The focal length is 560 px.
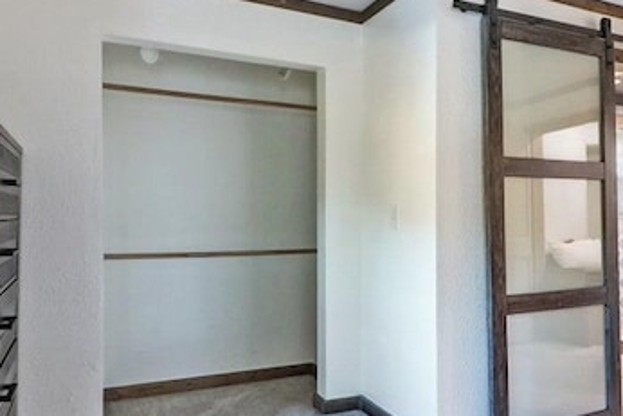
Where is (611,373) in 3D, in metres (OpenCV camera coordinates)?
(1.72, 0.95, 3.06)

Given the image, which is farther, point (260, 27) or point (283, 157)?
point (283, 157)

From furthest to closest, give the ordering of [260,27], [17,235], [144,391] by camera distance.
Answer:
1. [144,391]
2. [260,27]
3. [17,235]

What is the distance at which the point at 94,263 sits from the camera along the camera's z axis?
114 inches

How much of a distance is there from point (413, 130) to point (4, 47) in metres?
1.99

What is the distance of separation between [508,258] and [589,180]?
2.30 ft

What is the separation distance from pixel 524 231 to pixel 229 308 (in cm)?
223

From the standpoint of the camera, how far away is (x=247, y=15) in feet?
10.6

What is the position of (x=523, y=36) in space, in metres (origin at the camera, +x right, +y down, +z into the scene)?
(1.11, -0.89, 2.90)

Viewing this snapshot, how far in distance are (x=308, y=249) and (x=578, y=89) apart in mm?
2266

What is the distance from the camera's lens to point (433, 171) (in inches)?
109

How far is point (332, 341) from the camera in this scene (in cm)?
344

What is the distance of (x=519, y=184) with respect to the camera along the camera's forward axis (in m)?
2.92

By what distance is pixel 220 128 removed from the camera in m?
4.19

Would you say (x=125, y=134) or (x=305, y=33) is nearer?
(x=305, y=33)

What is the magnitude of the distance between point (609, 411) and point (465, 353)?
1.04 metres

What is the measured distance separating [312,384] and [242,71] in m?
2.34

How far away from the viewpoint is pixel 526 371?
114 inches

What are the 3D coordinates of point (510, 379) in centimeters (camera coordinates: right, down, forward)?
(104, 89, 283)

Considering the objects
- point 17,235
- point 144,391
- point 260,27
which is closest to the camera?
point 17,235

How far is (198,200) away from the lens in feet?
13.6

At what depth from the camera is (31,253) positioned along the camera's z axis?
279cm

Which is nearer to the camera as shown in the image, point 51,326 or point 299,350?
point 51,326
